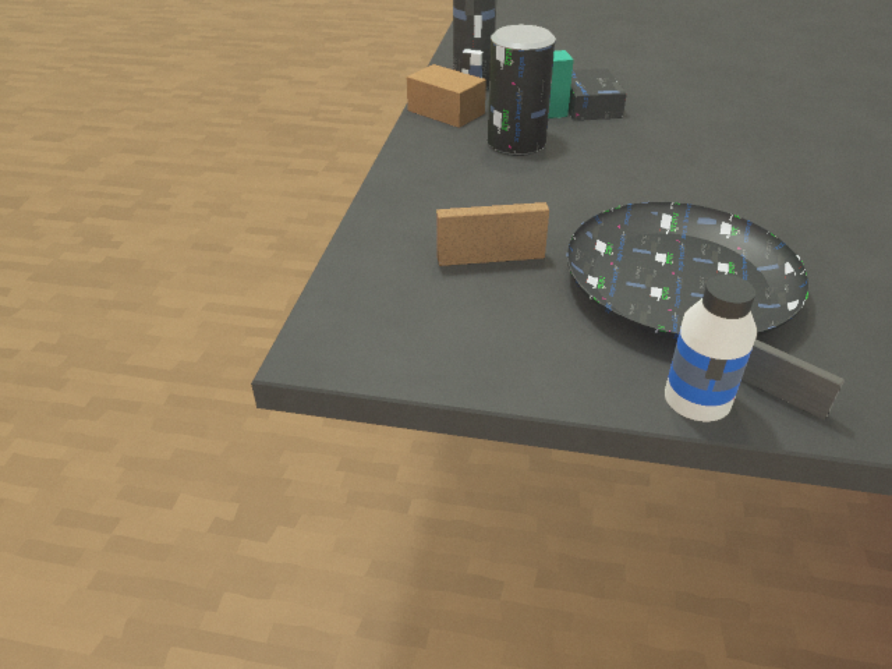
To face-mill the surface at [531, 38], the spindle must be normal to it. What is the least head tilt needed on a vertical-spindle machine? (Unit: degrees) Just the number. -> 2
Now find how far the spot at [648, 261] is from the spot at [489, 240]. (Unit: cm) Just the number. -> 14.2
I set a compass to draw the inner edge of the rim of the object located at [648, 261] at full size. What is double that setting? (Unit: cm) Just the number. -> 19.4
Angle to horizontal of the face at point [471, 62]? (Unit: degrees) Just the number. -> 90
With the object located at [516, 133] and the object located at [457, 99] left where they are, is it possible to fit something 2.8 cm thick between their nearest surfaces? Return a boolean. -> True
